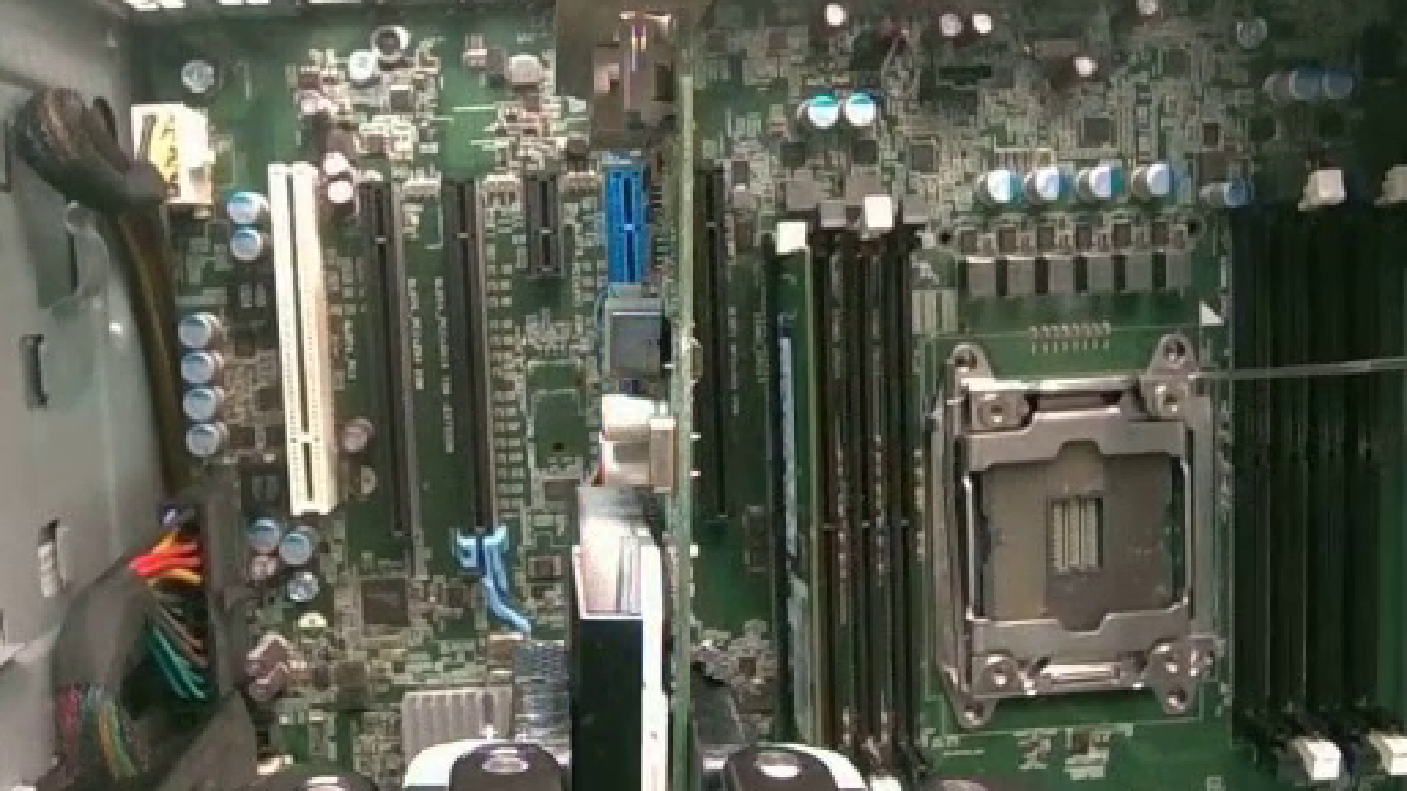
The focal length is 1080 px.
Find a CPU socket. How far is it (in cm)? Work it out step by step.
Position in the image: (1071, 485)
Endpoints: (1065, 379), (1082, 690)
Span in pixels = √((1082 - 1065)² + (690 - 379)²) = 311 px
Physical span ≈ 8.3 cm
Distance = focal length × physical span / span in pixels = 1080 × 8.3 / 311 = 28.8 cm
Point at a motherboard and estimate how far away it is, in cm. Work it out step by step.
Position in the image: (1027, 518)
Endpoints: (191, 439), (1398, 419)
Span in pixels = √((1398 - 191)² + (439 - 419)²) = 1207 px
Physical span ≈ 31.7 cm
Distance = focal length × physical span / span in pixels = 1080 × 31.7 / 1207 = 28.4 cm
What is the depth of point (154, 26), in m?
0.268
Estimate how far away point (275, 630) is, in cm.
28.1
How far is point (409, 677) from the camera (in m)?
0.283
